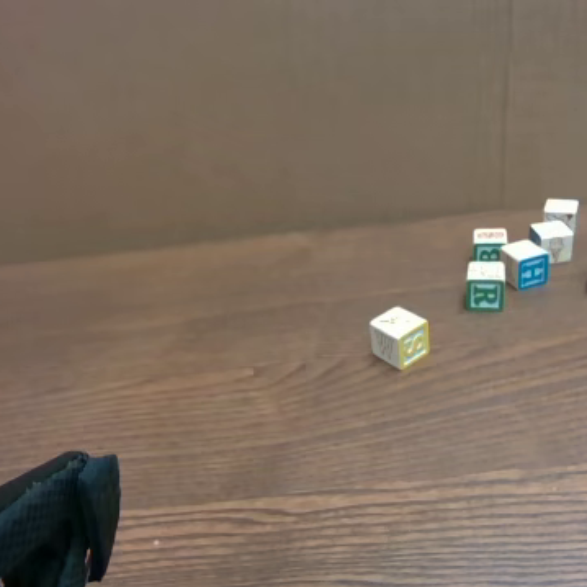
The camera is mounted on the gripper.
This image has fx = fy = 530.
the white cube at 399,329 aperture needed: 0.04 m
the white cube at 399,329 distance to camera: 0.38 m
